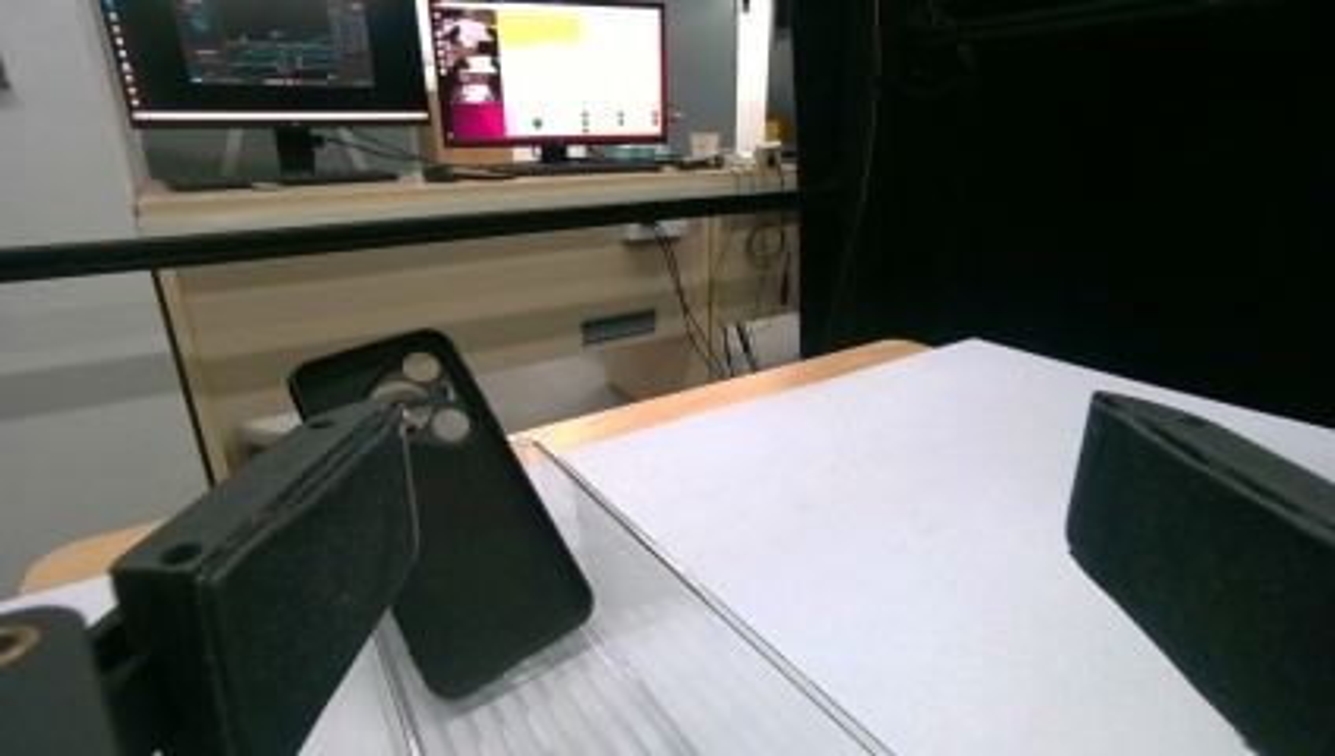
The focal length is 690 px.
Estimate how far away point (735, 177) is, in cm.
177.0
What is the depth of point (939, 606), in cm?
33.1
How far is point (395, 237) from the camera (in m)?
1.071
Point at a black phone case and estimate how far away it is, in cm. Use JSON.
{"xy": [492, 600], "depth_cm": 29.6}
